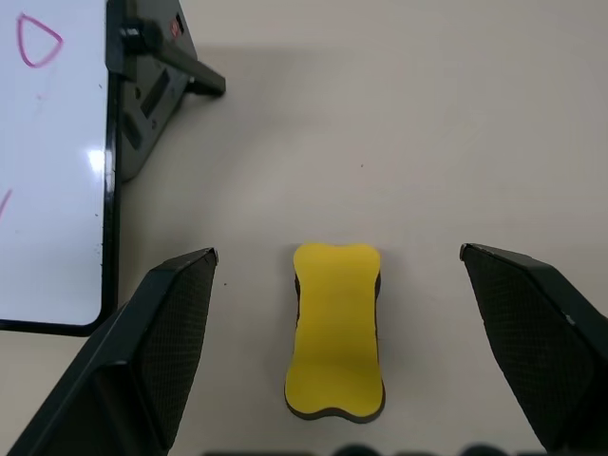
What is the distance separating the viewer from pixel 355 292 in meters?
0.161

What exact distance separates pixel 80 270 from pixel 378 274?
12.9 cm

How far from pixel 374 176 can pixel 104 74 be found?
0.139 metres

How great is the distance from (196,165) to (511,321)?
17.9 centimetres

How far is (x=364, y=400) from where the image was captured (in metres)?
0.138

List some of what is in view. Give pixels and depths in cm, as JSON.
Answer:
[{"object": "eraser", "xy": [337, 328], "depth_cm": 15.3}]

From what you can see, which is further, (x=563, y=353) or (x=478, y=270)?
(x=478, y=270)

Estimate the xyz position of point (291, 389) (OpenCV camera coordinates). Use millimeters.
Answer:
(-3, 61, 141)

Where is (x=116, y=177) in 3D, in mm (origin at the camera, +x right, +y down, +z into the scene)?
(-78, -22, 159)

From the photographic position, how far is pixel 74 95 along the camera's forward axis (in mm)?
158

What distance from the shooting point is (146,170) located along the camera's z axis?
0.213 meters

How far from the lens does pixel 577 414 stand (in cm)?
6.2

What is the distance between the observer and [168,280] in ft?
0.242

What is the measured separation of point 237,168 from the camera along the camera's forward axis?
21.3 cm

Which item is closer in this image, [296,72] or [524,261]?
[524,261]

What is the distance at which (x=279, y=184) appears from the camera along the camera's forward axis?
207 mm

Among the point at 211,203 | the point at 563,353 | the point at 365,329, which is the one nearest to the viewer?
the point at 563,353

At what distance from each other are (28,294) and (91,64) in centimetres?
10.3
